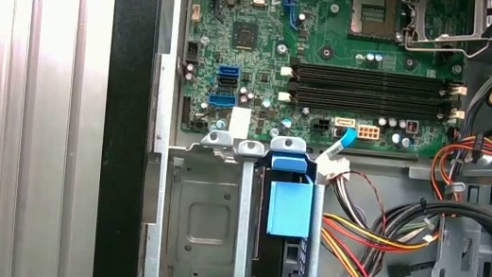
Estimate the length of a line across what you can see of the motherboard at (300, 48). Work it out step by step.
Physical size ≈ 23.7 cm
Edges: (186, 46), (461, 52)
Size in the image = sqrt((461 - 186)^2 + (52 - 46)^2) = 275 px
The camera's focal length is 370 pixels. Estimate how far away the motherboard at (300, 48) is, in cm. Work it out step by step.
Depth = focal length * physical size / size in the image = 370 * 23.7 / 275 = 31.9 cm
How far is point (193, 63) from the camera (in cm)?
30.8
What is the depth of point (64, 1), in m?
0.322
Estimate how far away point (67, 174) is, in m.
0.327
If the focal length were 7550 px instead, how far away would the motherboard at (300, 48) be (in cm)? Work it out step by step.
Depth = focal length * physical size / size in the image = 7550 * 23.7 / 275 = 650.7 cm
